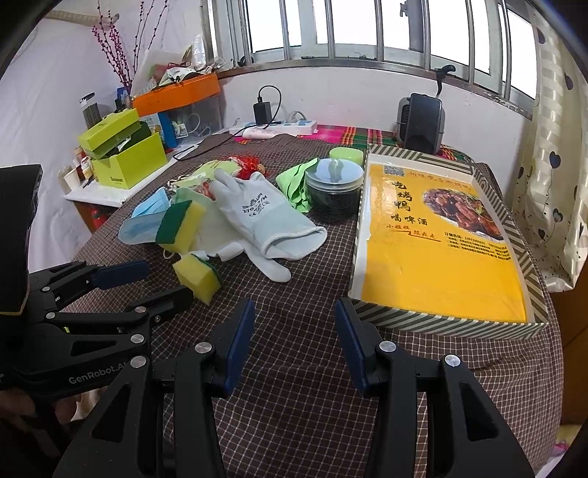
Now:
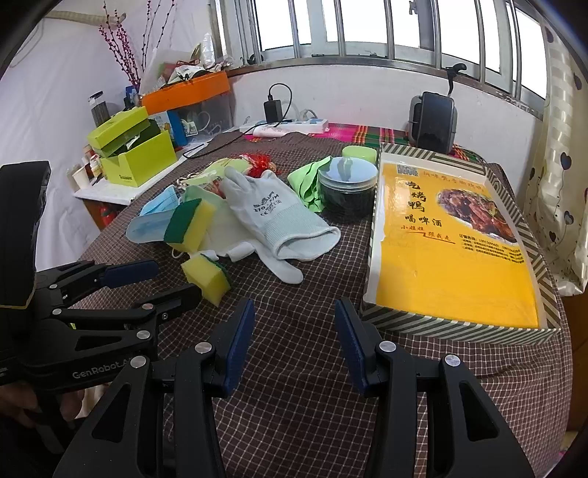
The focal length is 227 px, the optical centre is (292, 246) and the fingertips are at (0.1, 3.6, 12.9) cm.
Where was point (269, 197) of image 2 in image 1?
[258, 198]
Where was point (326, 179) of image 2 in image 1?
[313, 180]
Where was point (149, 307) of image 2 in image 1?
[142, 310]
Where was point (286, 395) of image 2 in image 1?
[276, 389]
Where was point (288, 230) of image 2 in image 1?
[276, 230]
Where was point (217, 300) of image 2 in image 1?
[208, 298]
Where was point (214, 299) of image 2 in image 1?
[204, 297]
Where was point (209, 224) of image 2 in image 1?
[199, 225]
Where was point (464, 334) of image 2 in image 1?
[450, 329]
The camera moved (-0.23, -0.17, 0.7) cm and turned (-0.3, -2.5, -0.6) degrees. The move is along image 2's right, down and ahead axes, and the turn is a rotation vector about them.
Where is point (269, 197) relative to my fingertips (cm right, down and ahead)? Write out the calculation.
Match in image 1: (258, 198)
Lens distortion: small
With the camera's turn undone = (258, 198) rotated by (0.3, 2.5, 0.6) degrees = (269, 197)
Parallax in x = 269 - 269 = 0 px, too small to triangulate
Depth ≈ 27.9 cm
Right of the camera ≈ -2.8 cm
Down from the camera ≈ -6.2 cm
From the fingertips = (right, down, depth) - fingertips = (-2.8, -6.2, 27.9) - (0.1, 3.6, 12.9) = (-2.9, -9.8, 15.0) cm
Between the fingers? no
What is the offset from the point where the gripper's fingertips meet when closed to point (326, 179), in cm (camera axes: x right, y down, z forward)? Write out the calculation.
Match in image 1: (313, 180)
Lens distortion: small
With the camera's turn undone = (313, 180) rotated by (0.3, 2.5, 0.6) degrees = (324, 179)
Parallax in x = 324 - 326 = -2 px, too small to triangulate
Depth ≈ 23.6 cm
Right of the camera ≈ 3.7 cm
Down from the camera ≈ -7.3 cm
From the fingertips = (right, down, depth) - fingertips = (3.7, -7.3, 23.6) - (0.1, 3.6, 12.9) = (3.6, -10.9, 10.7) cm
Between the fingers? no
